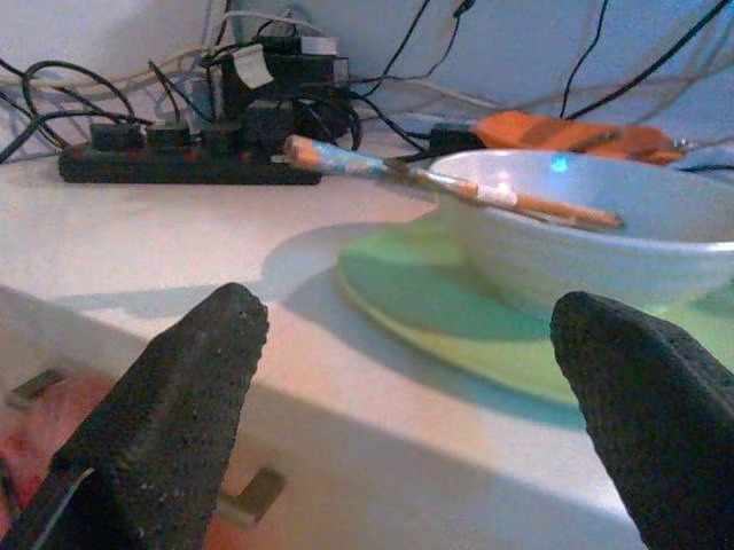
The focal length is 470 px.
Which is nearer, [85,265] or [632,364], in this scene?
[632,364]

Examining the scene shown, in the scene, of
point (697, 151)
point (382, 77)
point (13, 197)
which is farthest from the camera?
point (382, 77)

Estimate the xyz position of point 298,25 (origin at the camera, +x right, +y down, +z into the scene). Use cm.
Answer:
(-10.2, -35.2, 65.1)

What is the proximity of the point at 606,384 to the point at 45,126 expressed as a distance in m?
0.56

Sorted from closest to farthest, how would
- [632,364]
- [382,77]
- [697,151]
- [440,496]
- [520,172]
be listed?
[632,364], [440,496], [520,172], [697,151], [382,77]

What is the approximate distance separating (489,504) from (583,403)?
97mm

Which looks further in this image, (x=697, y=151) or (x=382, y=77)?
(x=382, y=77)

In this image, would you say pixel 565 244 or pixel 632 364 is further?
pixel 565 244

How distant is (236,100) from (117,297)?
40.8cm

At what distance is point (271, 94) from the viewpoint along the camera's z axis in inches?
22.63

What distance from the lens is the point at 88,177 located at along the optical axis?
43.0 centimetres

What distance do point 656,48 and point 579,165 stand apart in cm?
31.1

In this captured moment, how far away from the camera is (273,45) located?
585mm

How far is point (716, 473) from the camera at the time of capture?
0.06 meters

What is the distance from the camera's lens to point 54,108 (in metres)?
0.49

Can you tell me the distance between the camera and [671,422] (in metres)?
0.06

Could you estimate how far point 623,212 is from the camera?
26.9cm

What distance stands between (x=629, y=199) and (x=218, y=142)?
0.35 m

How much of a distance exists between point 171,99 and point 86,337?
1.524 feet

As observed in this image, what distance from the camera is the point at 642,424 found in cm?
7.1

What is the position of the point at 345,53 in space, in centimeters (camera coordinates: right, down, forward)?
(-3.5, -31.0, 64.5)

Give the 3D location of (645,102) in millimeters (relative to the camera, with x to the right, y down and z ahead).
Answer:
(308, -194, 518)

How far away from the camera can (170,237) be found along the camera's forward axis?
0.33m
